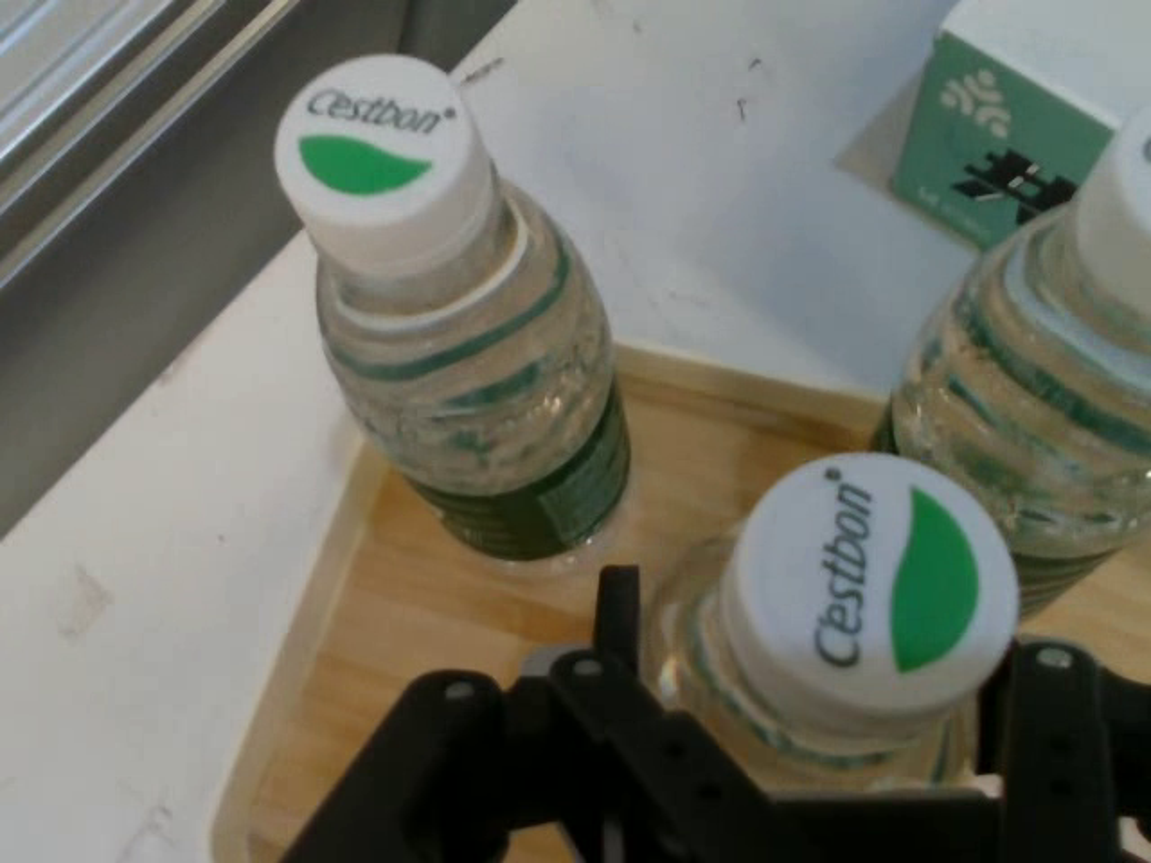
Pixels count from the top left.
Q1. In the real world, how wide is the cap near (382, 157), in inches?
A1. 1.2

